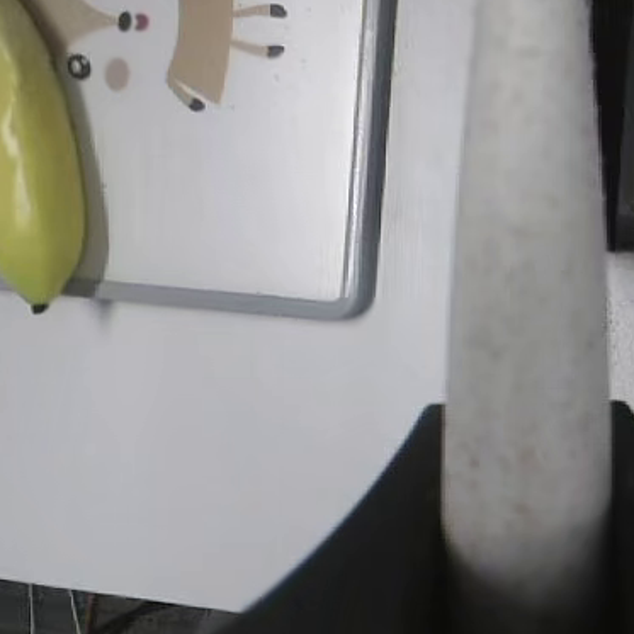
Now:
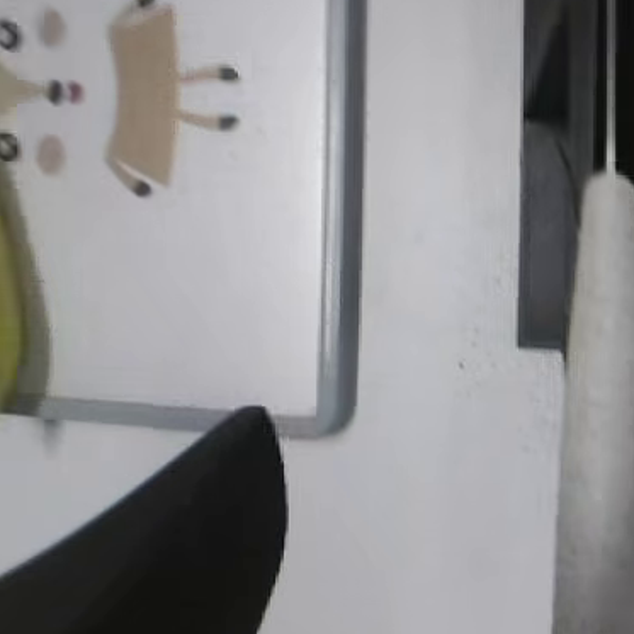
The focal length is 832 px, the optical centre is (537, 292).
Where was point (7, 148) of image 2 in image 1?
[79, 68]
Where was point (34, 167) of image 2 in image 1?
[102, 84]
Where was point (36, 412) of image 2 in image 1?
[93, 294]
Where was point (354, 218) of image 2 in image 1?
[379, 136]
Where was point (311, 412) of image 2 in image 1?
[333, 296]
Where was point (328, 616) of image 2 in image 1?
[344, 480]
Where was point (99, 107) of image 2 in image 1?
[162, 35]
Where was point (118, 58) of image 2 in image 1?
out of view
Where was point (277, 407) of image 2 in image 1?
[307, 296]
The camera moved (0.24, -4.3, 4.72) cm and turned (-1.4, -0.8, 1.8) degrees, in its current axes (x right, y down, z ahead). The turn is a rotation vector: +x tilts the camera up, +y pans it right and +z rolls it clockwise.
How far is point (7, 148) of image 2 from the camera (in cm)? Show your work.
In image 1: (79, 68)
Lens distortion: small
Without the rotation = (79, 68) rotated by (1.4, 0.8, -1.8) degrees = (84, 62)
Shift in y = 62 − 148 = -86 px
Pixels from centre = 62 − 292 = -230 px
Depth = (focal length × move down − pixels from centre × move ahead) ÷ shift = (832 × (-4.3) − (-230) × 4.72) ÷ (-86) = (-3577.6 − (-1085.6)) ÷ (-86) = -2492 ÷ (-86) = 29.0 cm
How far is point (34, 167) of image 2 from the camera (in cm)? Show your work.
In image 1: (102, 84)
Lens distortion: small
Without the rotation = (102, 84) rotated by (1.4, 0.8, -1.8) degrees = (107, 77)
Shift in y = 77 − 167 = -90 px
Pixels from centre = 77 − 292 = -215 px
Depth = (focal length × move down − pixels from centre × move ahead) ÷ shift = (832 × (-4.3) − (-215) × 4.72) ÷ (-90) = (-3577.6 − (-1014.8)) ÷ (-90) = -2562.8 ÷ (-90) = 28.5 cm
